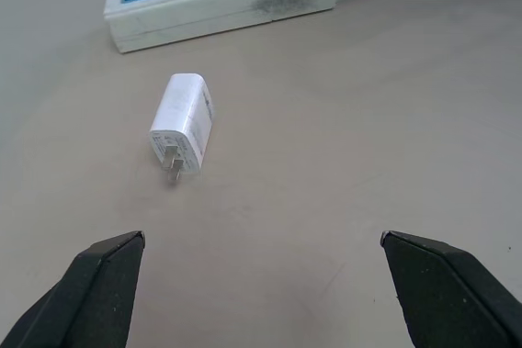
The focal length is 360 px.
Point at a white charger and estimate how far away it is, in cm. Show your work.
Pixel: (184, 119)
Opposite edges: (168, 177), (195, 73)
Apparent span = √((195 - 168)² + (177 - 73)²) = 107 px
Real span ≈ 5.8 cm
Depth = focal length × real span / apparent span = 360 × 5.8 / 107 = 19.5 cm
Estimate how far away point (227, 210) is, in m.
0.184
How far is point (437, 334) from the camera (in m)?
0.076
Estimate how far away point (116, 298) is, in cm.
8.0
